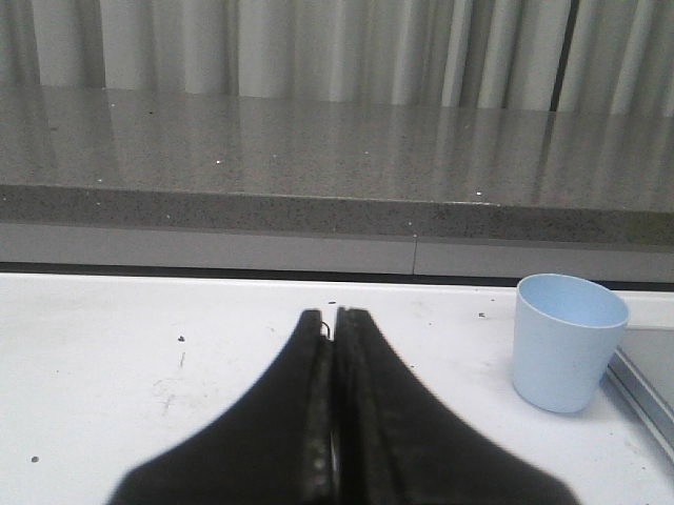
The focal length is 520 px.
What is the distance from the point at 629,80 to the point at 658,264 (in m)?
0.693

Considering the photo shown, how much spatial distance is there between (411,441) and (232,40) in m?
1.106

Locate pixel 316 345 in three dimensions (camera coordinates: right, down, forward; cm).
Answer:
(-0.4, 2.4, 10.6)

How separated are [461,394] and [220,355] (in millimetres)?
195

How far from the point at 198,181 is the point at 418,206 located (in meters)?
0.230

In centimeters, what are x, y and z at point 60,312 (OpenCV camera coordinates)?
(-25.2, 7.6, 47.3)

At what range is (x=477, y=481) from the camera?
5.9cm

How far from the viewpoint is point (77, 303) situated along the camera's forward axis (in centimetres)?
48.9

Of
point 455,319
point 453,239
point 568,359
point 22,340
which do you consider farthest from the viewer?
point 453,239

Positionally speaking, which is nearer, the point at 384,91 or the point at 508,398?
the point at 508,398

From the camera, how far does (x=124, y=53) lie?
104.2cm

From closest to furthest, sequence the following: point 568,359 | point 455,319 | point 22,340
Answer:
point 568,359, point 22,340, point 455,319

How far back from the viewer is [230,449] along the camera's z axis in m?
0.065

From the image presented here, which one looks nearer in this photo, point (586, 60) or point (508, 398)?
point (508, 398)

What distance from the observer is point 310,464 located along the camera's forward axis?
0.064m

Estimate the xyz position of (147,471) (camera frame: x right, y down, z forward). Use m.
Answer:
(-0.021, 0.027, 0.059)

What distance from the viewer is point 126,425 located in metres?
0.349

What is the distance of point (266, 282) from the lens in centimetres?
54.6

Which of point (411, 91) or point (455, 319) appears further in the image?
point (411, 91)

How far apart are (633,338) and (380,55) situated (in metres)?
0.830

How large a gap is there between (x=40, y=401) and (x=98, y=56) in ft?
2.978

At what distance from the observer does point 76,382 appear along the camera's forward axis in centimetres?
38.6

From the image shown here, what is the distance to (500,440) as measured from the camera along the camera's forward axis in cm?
35.8
